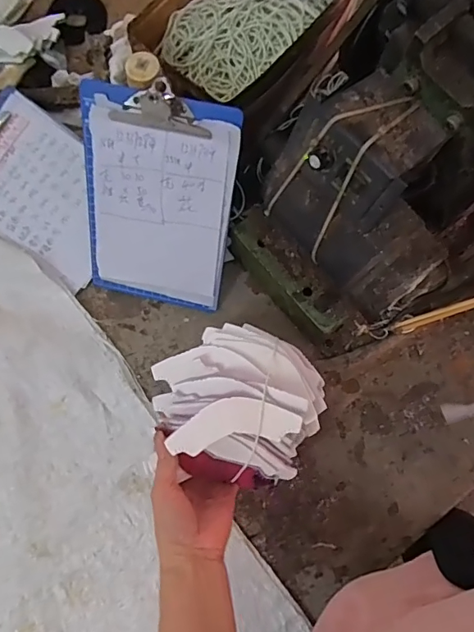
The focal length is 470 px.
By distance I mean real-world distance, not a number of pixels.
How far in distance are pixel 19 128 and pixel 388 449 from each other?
1.836ft

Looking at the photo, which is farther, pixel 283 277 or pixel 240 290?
pixel 240 290

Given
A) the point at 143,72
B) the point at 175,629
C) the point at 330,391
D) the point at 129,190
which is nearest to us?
the point at 175,629

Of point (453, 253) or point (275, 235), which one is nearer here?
point (275, 235)

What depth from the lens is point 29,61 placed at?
59.7 centimetres

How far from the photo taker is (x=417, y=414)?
51.4cm

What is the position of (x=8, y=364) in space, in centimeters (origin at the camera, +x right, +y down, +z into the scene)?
(-24.9, 5.2, 51.3)

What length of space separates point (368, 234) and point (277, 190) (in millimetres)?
93

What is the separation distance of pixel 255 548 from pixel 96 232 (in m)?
0.370

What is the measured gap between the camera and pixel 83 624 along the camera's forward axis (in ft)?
1.532

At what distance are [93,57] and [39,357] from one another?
368mm

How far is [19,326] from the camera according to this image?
52.5cm

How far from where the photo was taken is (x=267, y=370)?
0.440m

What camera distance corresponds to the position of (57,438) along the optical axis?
1.648ft

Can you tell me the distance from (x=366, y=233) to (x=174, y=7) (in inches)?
13.23

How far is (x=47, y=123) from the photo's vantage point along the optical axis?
0.554 meters

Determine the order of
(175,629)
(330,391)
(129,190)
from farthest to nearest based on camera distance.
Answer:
(330,391)
(129,190)
(175,629)

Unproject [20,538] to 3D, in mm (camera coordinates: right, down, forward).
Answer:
(-222, 228, 481)

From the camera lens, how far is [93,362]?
522mm

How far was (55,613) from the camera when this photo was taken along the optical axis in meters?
0.469

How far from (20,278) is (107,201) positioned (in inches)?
5.97

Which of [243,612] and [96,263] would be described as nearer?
[243,612]

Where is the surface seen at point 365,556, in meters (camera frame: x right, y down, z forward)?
(0.131, 0.245, 0.480)
